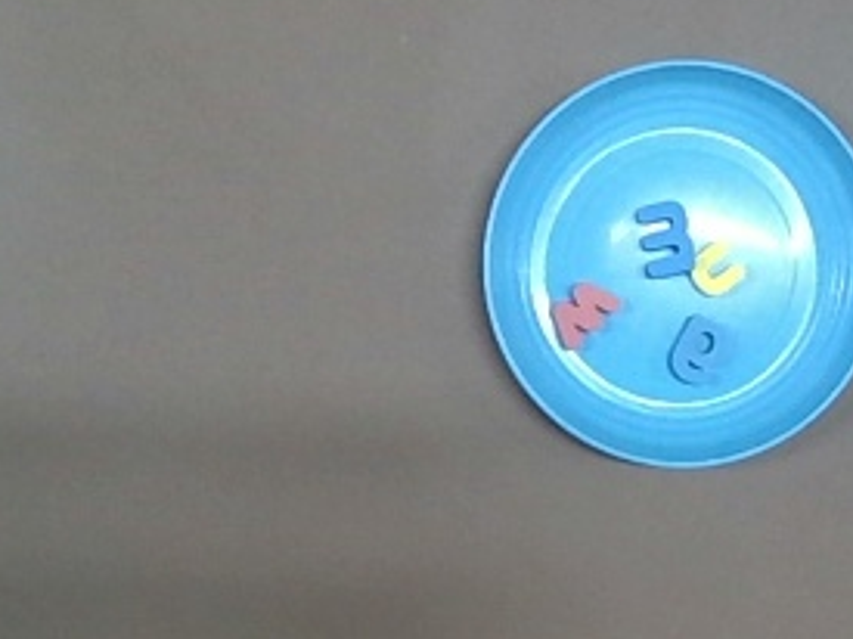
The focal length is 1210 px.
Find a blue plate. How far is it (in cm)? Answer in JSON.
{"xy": [687, 227], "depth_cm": 60.3}
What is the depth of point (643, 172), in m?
0.599
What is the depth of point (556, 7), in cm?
59.3
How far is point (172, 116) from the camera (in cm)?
59.9
